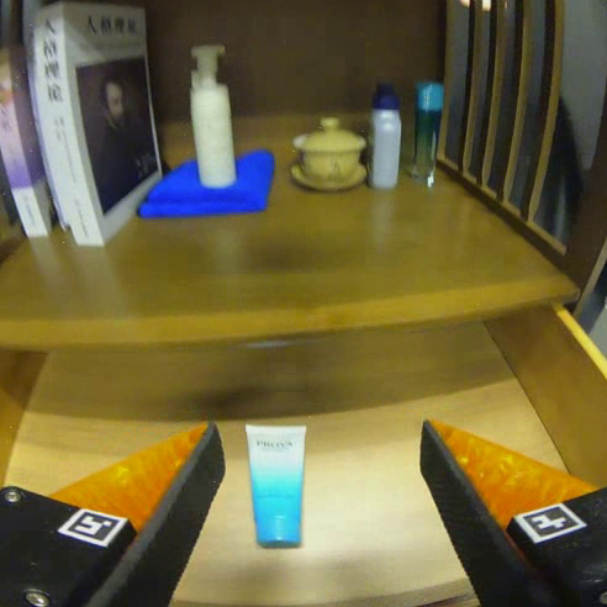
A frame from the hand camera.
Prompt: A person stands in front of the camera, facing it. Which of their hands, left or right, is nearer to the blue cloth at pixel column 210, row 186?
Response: right

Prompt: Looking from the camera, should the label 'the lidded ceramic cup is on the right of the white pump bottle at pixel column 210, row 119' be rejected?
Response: no

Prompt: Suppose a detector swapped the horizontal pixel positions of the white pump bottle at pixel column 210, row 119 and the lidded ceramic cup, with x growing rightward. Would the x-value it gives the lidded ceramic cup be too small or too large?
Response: too small

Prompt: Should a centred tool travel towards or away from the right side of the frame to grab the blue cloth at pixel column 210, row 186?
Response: away from

